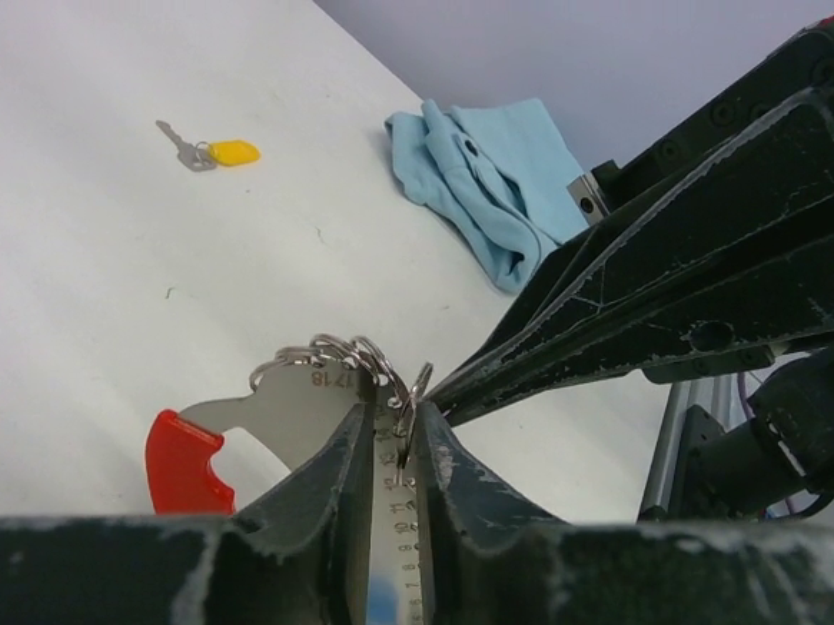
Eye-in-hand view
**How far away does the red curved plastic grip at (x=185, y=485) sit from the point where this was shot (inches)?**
7.2 in

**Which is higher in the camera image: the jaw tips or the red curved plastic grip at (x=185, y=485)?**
the jaw tips

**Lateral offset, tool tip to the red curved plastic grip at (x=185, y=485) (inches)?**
2.7 in to the left

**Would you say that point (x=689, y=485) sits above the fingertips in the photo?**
no

